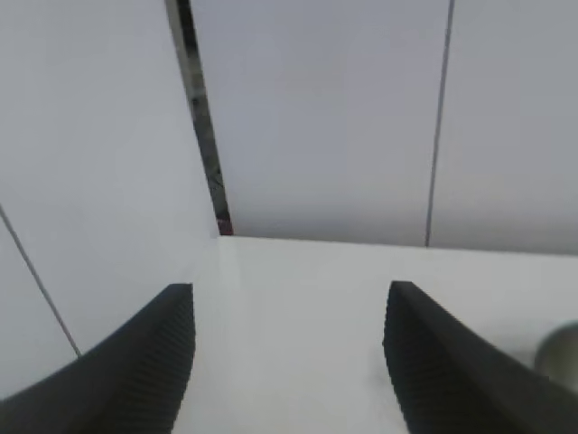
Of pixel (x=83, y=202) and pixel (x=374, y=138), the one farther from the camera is pixel (x=374, y=138).
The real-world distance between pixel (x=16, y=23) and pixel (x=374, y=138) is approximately 42.8 centimeters.
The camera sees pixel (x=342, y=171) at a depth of 68.4 centimeters.
